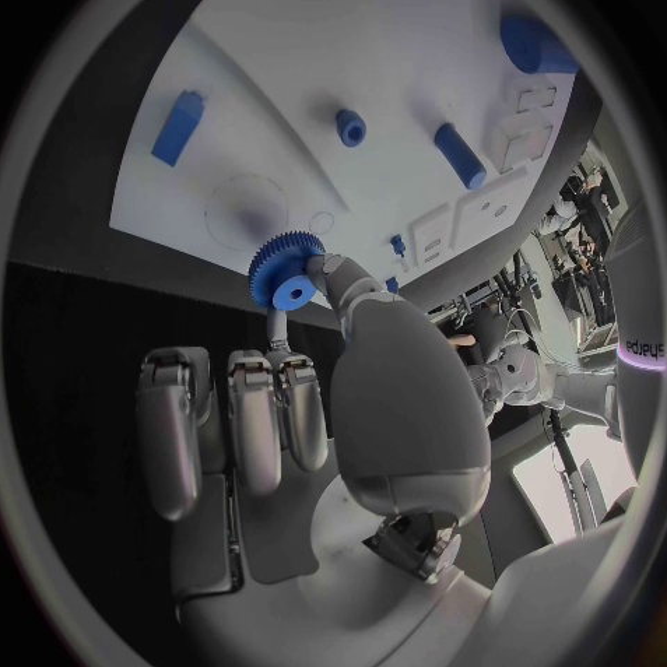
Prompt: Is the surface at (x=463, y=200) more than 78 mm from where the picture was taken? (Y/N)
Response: Y

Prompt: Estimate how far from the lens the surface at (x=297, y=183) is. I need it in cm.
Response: 11.1 cm

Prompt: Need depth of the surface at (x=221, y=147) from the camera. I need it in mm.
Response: 71 mm

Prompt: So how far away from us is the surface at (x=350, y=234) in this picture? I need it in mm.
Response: 174 mm

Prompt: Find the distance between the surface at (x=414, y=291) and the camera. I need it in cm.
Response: 41.5 cm

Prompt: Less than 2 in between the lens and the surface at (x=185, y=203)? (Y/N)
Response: N

